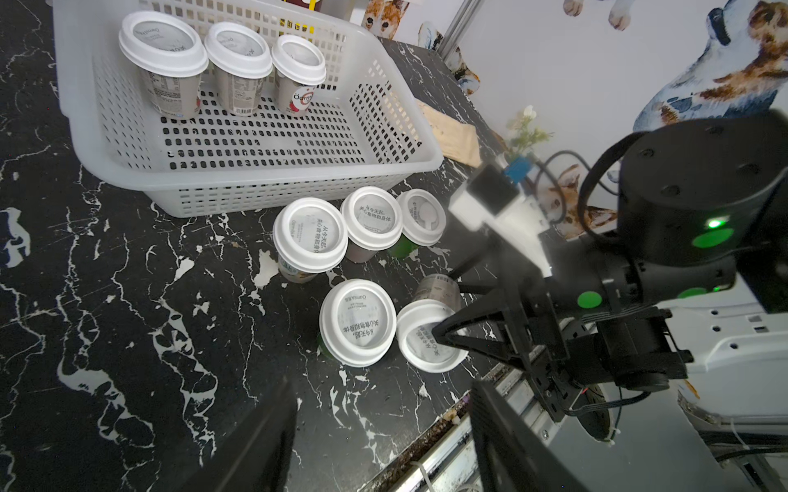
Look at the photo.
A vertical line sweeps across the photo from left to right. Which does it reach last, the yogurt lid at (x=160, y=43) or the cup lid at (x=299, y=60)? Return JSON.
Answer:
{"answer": "the cup lid"}
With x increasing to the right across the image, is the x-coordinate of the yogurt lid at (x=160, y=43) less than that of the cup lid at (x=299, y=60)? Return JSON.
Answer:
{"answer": "yes"}
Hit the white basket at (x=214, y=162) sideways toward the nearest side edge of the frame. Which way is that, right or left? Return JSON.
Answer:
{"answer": "left"}
